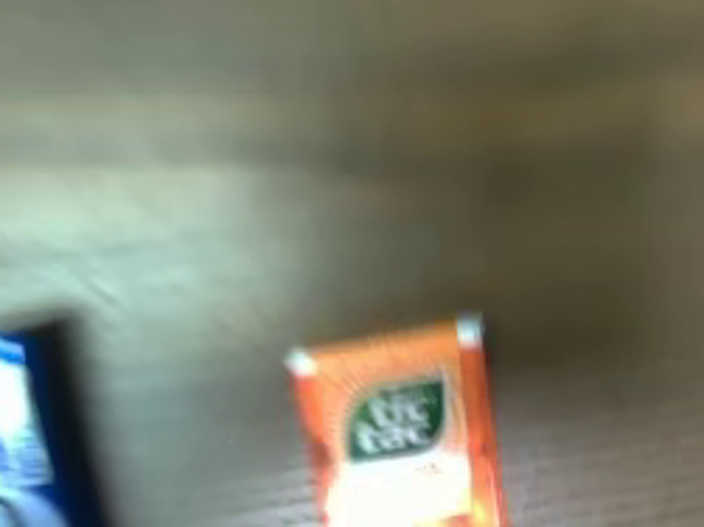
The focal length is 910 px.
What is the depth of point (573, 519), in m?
0.212
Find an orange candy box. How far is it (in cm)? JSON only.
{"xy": [396, 416], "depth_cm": 18.9}
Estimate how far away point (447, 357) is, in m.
0.190
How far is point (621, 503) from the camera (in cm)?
21.2
